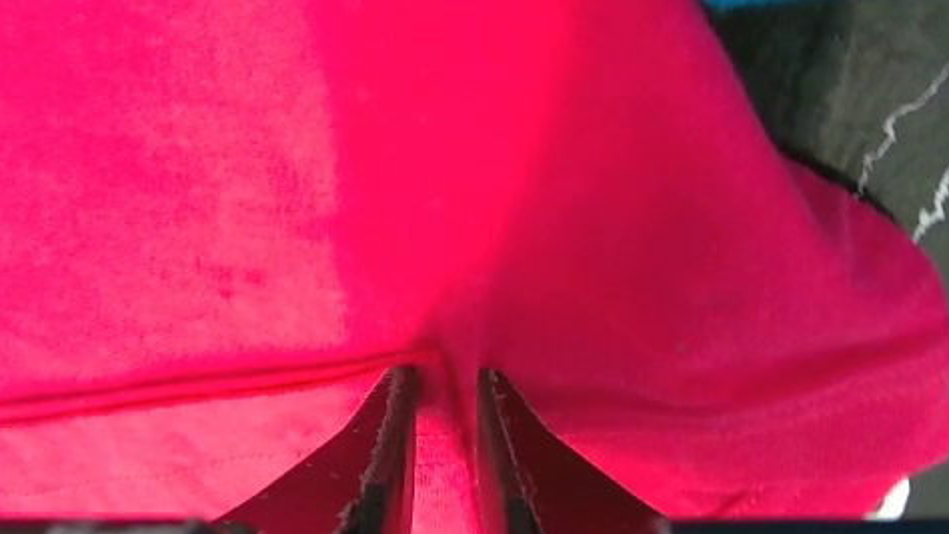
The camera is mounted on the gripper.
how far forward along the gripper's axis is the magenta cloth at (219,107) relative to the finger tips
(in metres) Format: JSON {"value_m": 0.028}
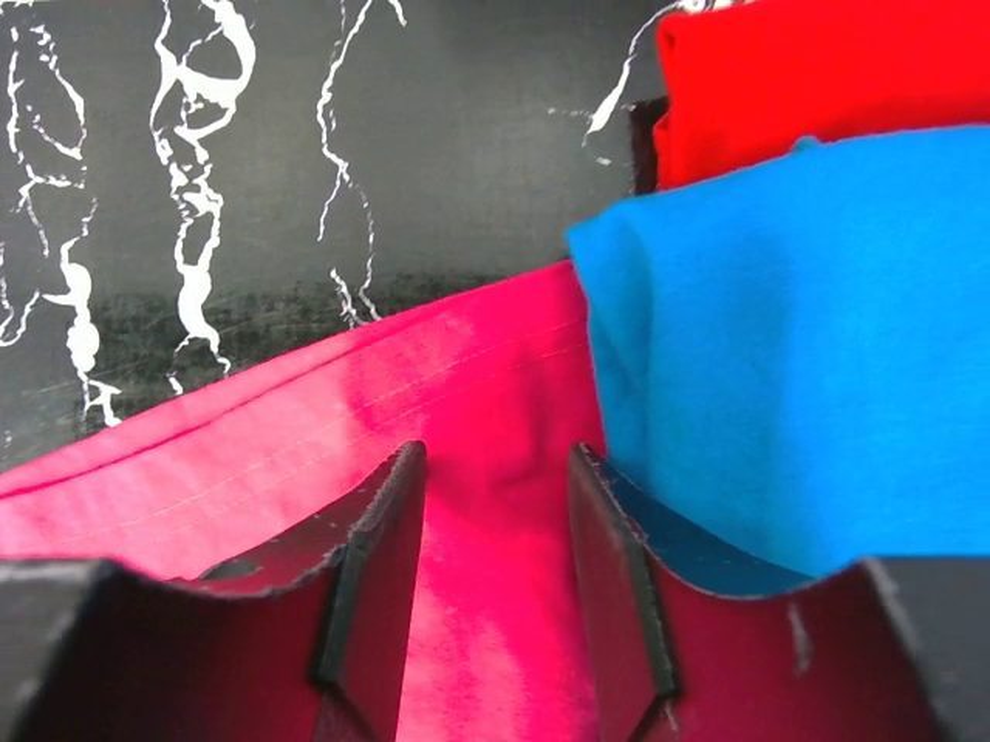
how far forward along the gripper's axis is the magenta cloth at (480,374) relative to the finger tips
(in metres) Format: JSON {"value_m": 0.016}
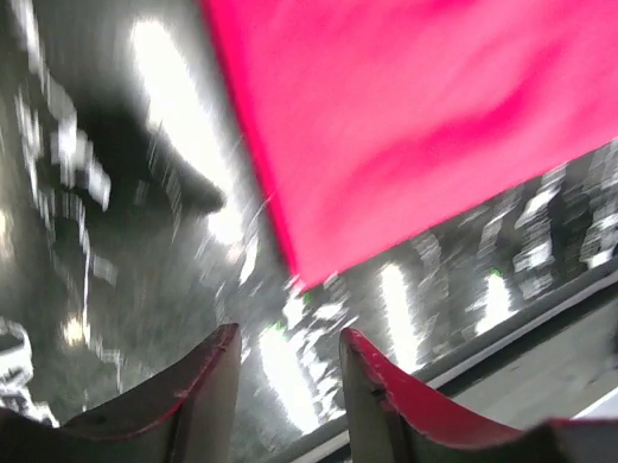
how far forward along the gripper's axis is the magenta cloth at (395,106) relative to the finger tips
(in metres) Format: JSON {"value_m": 0.088}
